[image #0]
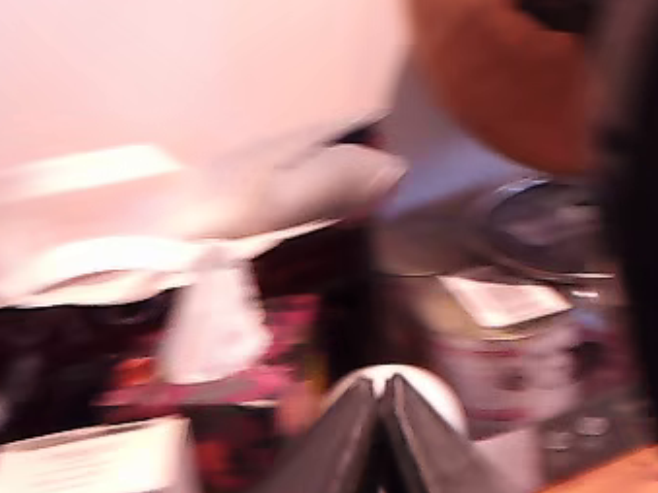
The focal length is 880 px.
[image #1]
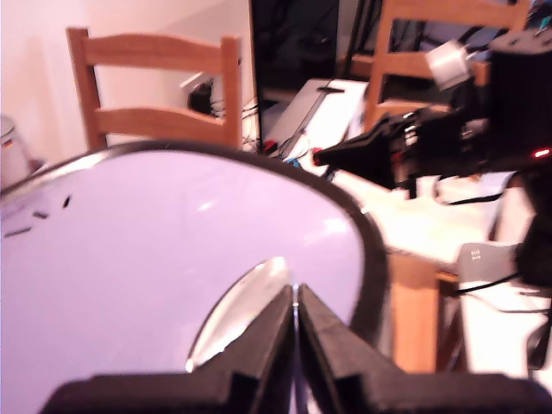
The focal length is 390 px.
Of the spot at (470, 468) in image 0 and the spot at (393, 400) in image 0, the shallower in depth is the spot at (470, 468) in image 0.
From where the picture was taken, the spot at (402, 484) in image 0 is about 4.2 inches away.
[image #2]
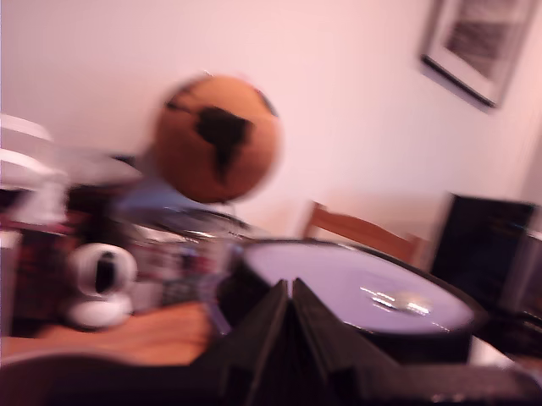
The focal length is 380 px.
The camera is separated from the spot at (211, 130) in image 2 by 27.0 inches.
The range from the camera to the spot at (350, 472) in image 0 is 4.0 inches.
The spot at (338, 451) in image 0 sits 4.2 inches from the camera.
